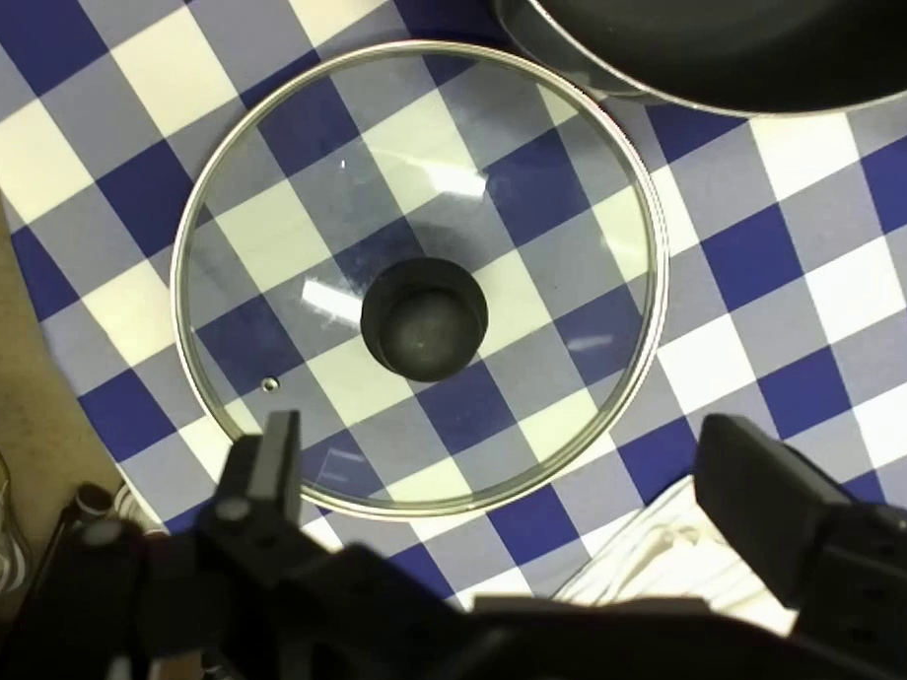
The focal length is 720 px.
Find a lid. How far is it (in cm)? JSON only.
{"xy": [421, 259], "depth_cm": 32.8}
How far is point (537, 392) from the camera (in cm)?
38.5
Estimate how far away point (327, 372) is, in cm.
37.9
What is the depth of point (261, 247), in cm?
35.5
